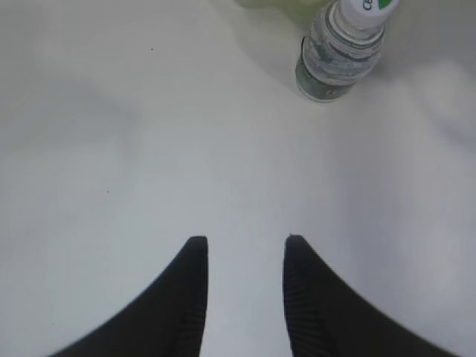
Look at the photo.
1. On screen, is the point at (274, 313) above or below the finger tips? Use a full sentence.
The point at (274, 313) appears below the finger tips in the picture.
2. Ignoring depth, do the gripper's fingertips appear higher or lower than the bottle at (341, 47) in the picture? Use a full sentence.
In the picture, the gripper's fingertips appear lower than the bottle at (341, 47).
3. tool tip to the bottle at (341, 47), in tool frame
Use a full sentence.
To bring the fingertips to the bottle at (341, 47), the gripper must move 6.7 centimetres right, 6.1 centimetres up and 16.9 centimetres forward.
